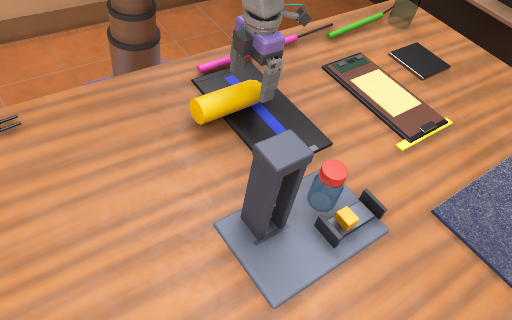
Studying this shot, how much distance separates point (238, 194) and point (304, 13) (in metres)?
0.35

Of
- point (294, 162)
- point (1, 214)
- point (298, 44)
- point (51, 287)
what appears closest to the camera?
point (294, 162)

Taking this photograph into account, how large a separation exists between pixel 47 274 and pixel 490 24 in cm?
146.5

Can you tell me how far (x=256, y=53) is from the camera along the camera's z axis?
2.472 feet

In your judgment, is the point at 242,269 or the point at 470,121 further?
the point at 470,121

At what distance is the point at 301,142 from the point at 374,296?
0.28 metres

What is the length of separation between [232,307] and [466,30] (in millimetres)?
1325

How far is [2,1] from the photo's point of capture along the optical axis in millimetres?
1945

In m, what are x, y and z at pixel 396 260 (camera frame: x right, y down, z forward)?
(0.234, 0.167, 0.697)

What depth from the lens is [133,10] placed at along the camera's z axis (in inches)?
47.52

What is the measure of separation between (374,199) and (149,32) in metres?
0.89

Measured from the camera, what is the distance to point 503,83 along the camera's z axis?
1.10m

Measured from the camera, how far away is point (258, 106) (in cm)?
88.3

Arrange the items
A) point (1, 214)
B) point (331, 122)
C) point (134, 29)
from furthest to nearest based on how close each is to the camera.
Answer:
point (134, 29) > point (331, 122) > point (1, 214)

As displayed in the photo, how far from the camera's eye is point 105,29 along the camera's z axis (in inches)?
89.50

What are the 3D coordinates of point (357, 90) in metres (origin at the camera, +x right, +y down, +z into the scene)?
(0.234, -0.160, 0.964)

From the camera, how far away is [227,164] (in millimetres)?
779

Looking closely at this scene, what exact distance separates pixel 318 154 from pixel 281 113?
0.404 feet

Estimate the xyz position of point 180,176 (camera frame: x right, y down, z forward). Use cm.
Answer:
(-13.4, 2.9, 74.5)

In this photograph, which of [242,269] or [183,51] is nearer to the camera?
[242,269]

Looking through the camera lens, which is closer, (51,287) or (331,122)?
(51,287)

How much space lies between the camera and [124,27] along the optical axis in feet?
4.05

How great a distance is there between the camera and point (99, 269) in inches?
24.13
